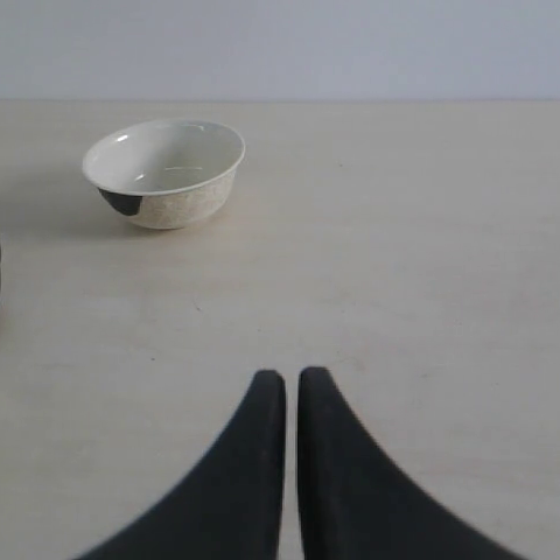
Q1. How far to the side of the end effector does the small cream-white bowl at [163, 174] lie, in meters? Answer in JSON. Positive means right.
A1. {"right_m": -0.108}

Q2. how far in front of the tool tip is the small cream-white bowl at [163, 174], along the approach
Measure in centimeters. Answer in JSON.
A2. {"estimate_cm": 39.7}

